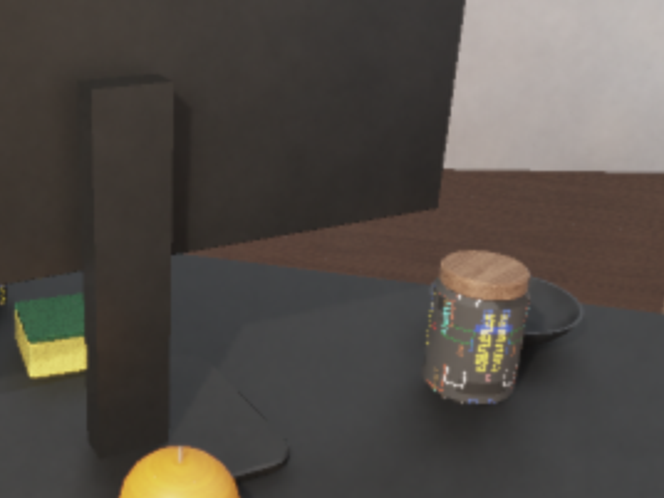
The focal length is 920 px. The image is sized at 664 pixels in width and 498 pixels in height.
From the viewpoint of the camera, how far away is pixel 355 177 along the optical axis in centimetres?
71.2

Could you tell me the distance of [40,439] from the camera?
653mm

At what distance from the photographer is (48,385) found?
721mm

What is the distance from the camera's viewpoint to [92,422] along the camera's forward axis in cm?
64.0

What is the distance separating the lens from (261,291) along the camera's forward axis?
943 mm

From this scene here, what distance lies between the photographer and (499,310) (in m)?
0.742
